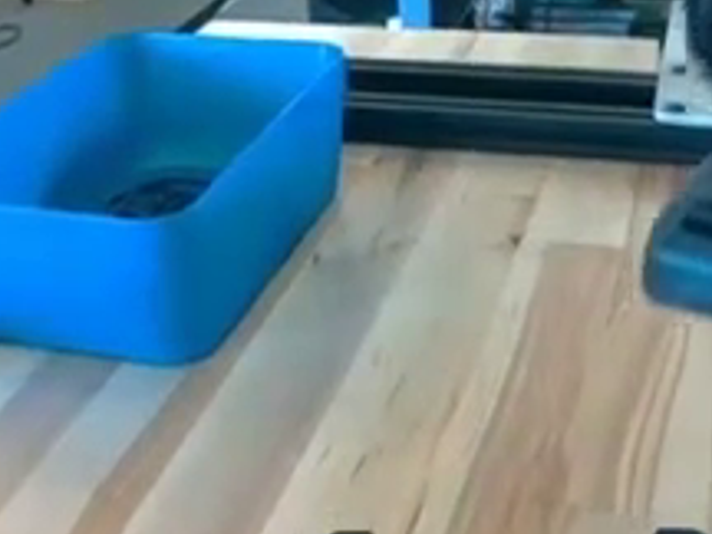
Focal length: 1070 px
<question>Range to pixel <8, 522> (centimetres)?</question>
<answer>It's roughly 34.4 centimetres from the lens.</answer>
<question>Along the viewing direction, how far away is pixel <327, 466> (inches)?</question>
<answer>It's roughly 14.0 inches from the lens.</answer>
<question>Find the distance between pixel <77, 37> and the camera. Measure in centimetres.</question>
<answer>360.5 centimetres or so.</answer>
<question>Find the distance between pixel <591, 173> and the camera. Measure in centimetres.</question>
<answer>Roughly 53.0 centimetres from the viewpoint.</answer>
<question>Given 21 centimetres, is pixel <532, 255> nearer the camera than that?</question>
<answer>nope</answer>
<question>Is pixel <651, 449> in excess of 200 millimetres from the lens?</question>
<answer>yep</answer>
